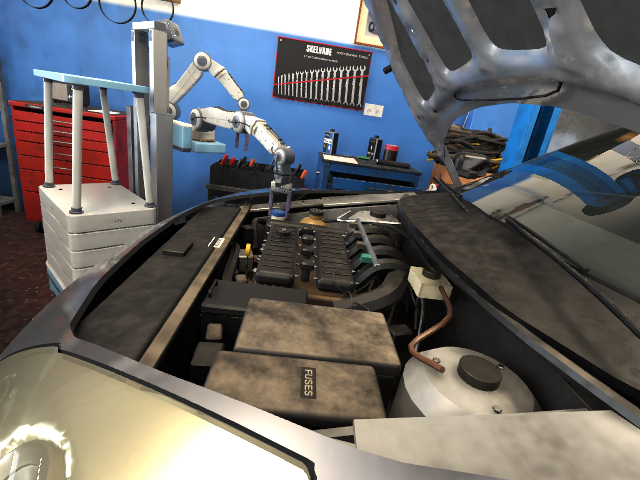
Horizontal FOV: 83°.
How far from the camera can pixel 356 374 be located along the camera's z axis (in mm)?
615

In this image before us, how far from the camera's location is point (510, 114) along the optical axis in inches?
108.61

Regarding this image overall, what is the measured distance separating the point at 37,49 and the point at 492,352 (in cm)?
344.9

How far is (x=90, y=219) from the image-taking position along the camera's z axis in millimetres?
1504

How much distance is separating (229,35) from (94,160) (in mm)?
1300

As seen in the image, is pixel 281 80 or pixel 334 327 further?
pixel 281 80

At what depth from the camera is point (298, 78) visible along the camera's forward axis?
2723 millimetres

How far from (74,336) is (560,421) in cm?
75.5

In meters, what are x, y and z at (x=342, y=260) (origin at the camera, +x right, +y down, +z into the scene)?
(0.070, 0.064, 1.125)

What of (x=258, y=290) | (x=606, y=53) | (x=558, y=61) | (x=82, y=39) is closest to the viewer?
(x=606, y=53)

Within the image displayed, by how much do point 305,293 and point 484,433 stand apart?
0.536 meters

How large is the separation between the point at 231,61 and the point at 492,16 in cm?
232.3

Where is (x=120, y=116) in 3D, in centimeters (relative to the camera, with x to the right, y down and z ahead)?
(-135.1, -83.6, 244.0)

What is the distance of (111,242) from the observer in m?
1.597

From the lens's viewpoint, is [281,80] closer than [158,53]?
No

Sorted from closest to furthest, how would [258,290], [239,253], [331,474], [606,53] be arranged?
[331,474], [606,53], [258,290], [239,253]

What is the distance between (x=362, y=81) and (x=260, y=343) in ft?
8.326

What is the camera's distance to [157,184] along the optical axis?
1.741 meters

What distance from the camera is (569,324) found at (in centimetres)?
62.0

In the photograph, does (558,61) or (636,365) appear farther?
(558,61)

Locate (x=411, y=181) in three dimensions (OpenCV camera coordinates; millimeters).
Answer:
(651, -416, 2565)

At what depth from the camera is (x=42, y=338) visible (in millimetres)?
619

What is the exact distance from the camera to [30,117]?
92.66 inches
